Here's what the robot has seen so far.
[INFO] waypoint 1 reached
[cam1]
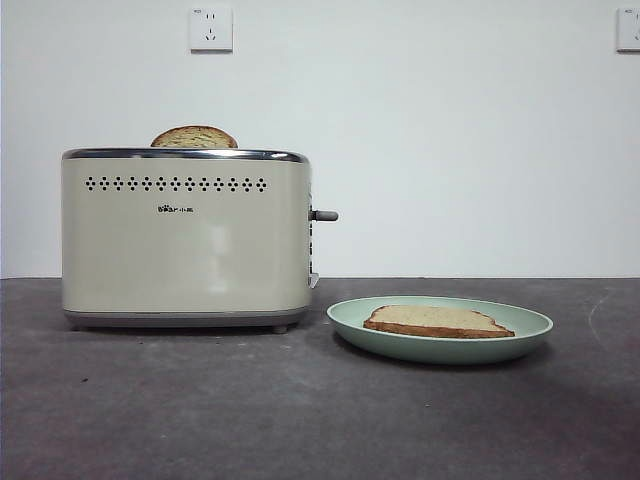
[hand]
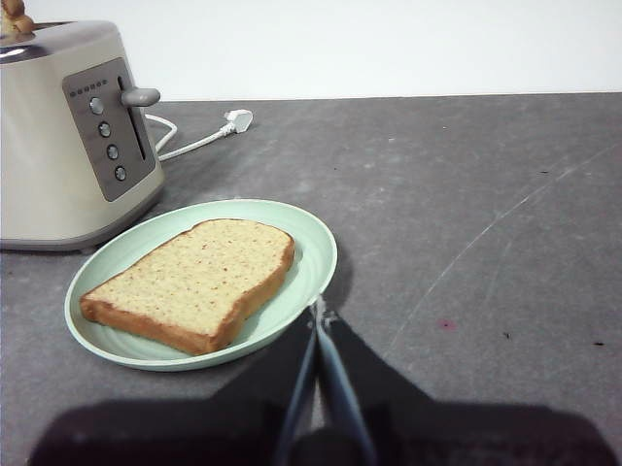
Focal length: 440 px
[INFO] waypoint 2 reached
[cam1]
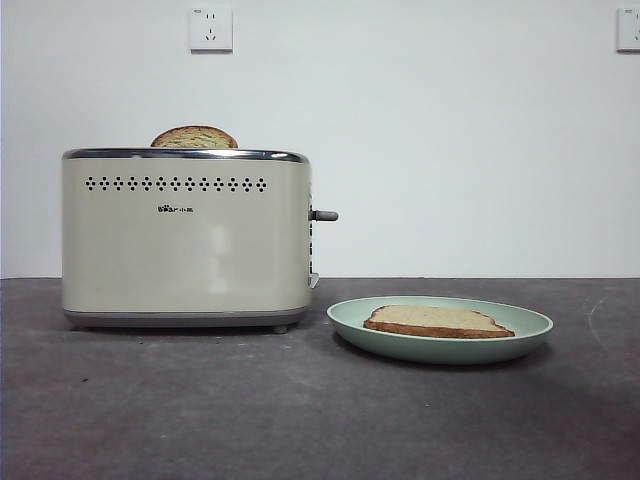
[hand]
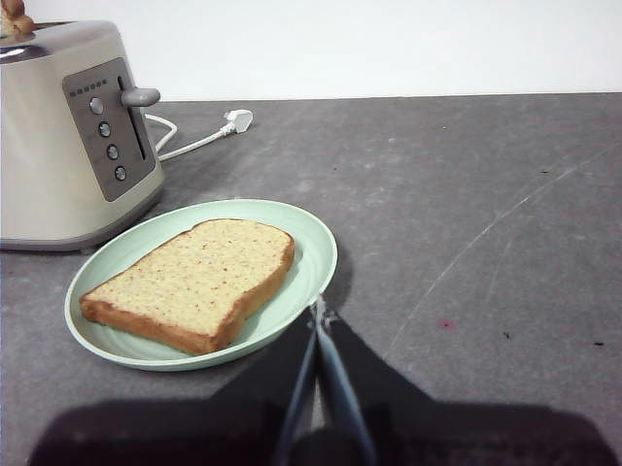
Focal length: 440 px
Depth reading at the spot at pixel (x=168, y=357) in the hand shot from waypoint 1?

27.9 cm

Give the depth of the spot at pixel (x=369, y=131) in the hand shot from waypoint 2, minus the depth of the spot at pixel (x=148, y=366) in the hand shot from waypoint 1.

35.3 cm

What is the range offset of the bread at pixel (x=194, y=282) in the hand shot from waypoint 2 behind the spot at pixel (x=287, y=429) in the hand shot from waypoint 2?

23.6 cm

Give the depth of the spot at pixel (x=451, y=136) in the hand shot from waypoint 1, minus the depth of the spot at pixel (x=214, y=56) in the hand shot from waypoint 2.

-19.2 cm

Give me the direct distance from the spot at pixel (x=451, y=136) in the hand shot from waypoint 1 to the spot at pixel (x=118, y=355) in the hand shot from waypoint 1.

46.6 cm

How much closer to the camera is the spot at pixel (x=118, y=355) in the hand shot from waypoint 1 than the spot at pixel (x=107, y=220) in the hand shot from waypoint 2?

13.5 cm

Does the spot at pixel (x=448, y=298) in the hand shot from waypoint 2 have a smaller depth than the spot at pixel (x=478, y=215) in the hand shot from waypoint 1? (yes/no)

Yes

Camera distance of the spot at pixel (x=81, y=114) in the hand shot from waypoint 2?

35.3 cm

